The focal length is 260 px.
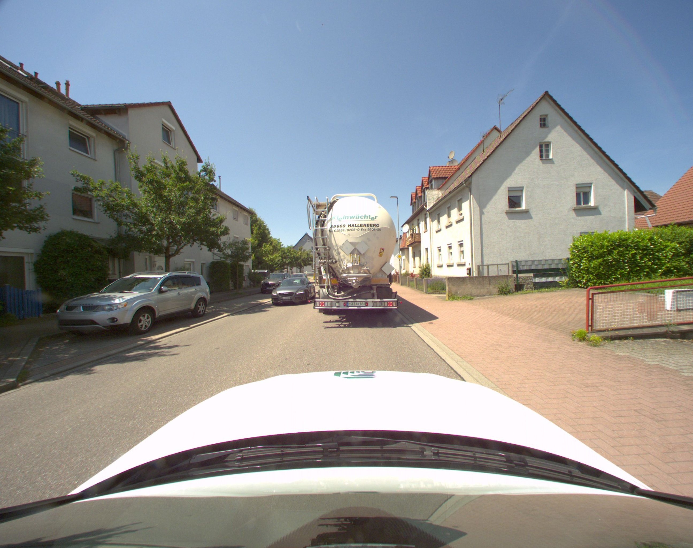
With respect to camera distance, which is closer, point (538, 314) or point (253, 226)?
point (538, 314)

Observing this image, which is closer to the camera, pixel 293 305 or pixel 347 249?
pixel 347 249

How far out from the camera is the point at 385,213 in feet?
24.6

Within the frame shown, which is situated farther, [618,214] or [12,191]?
[618,214]

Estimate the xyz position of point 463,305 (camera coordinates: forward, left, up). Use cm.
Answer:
(992, -428, -123)

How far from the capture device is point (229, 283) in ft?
70.0

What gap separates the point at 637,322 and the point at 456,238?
1399 cm

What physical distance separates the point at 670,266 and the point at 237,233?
29132mm

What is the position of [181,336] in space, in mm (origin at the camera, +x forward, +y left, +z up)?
(6937, 4547, -1697)

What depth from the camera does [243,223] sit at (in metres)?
27.9

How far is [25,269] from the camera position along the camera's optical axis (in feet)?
31.1

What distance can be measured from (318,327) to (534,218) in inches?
592

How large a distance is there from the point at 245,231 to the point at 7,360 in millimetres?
24614

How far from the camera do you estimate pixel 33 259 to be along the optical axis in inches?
378

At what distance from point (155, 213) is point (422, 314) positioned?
11.0m

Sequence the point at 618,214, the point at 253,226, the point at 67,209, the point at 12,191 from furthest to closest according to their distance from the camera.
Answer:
the point at 253,226
the point at 618,214
the point at 67,209
the point at 12,191

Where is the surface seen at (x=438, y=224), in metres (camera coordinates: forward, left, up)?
(22.42, -7.57, 4.05)

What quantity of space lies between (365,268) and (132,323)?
6.28 m

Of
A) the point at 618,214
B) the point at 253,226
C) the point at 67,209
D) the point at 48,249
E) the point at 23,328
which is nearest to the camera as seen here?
the point at 23,328

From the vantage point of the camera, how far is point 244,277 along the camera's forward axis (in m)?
25.0

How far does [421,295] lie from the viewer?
1489 centimetres

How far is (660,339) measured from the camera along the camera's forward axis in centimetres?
454

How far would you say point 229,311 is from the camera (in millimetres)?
11137
